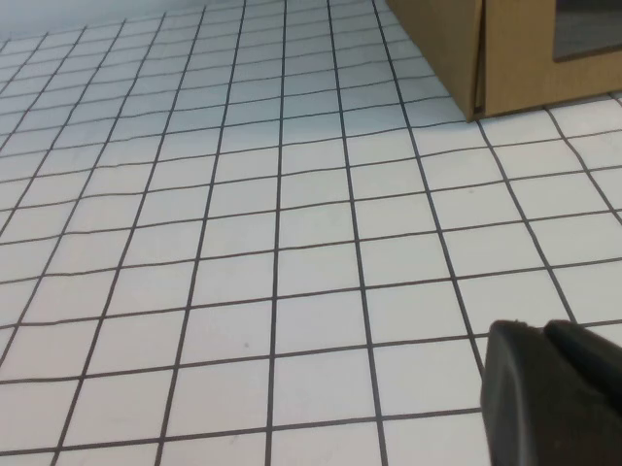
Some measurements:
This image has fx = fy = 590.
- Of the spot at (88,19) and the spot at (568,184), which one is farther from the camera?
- The spot at (88,19)
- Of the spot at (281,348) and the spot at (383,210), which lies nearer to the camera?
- The spot at (281,348)
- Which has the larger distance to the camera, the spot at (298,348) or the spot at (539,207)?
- The spot at (539,207)
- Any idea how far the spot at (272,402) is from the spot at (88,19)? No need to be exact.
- 60 cm
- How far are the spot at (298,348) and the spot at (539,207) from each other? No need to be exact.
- 15 cm
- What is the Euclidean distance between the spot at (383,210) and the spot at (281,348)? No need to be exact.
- 11 cm
